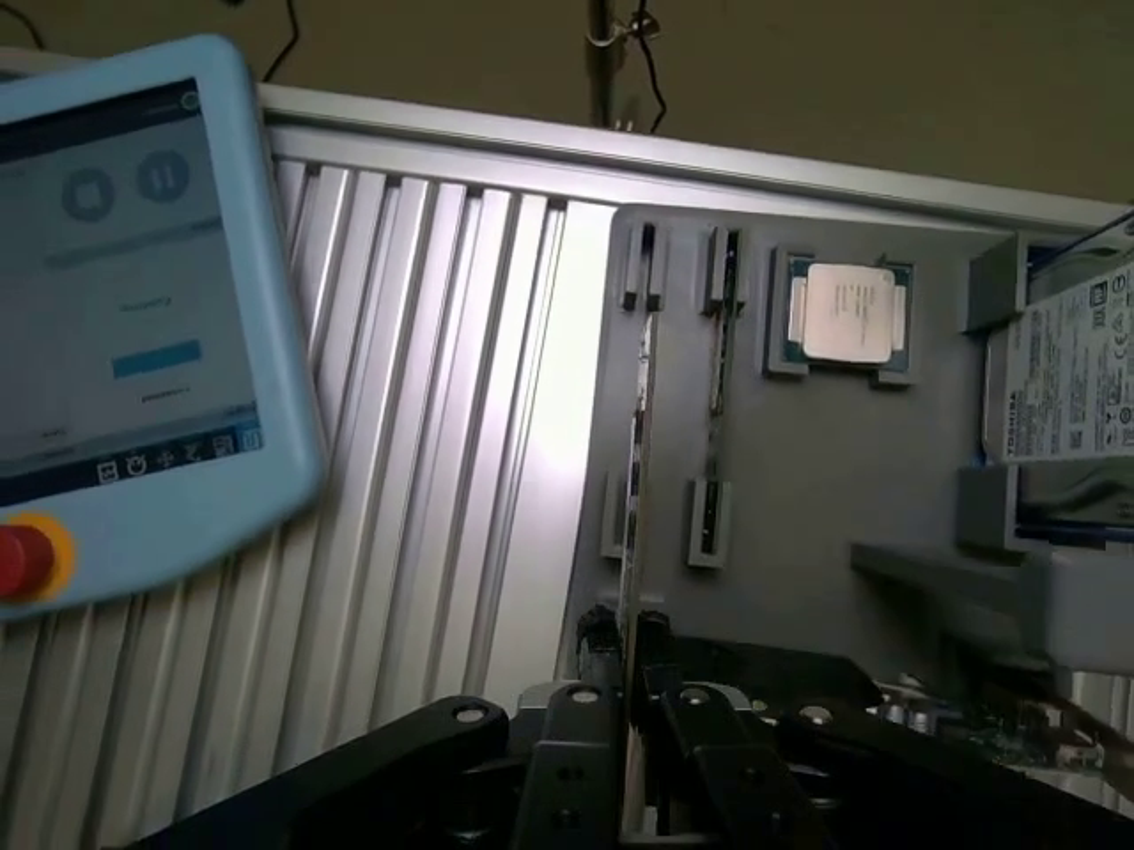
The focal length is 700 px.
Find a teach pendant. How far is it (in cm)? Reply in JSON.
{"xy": [124, 321], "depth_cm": 29.3}
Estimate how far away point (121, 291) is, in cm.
29.4
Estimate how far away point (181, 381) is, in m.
0.289
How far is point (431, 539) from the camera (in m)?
0.316
